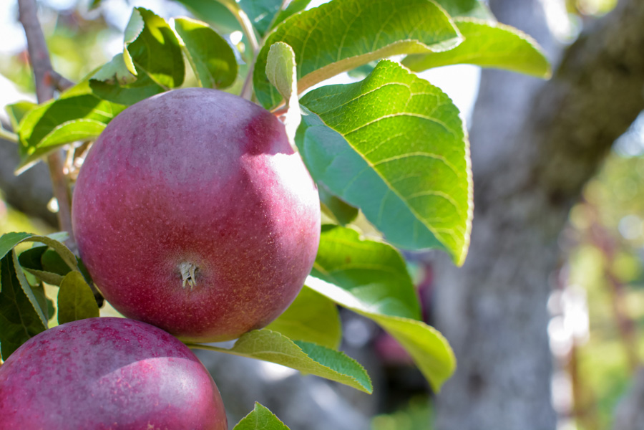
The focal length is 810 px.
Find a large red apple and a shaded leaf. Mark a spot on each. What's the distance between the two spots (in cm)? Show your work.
Large red apple: pixel (197, 215), depth: about 23.1 cm
Shaded leaf: pixel (394, 157), depth: about 25.4 cm
Offset in the image plane: about 6.1 cm
Depth offset = 25.4 - 23.1 = 2.3 cm
Straight-line distance = sqrt(offset in the image plane^2 + depth offset^2) = sqrt(6.1^2 + 2.3^2) = 6.5 cm
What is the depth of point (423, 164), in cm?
25.5
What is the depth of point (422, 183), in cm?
25.6
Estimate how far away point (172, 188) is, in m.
0.23
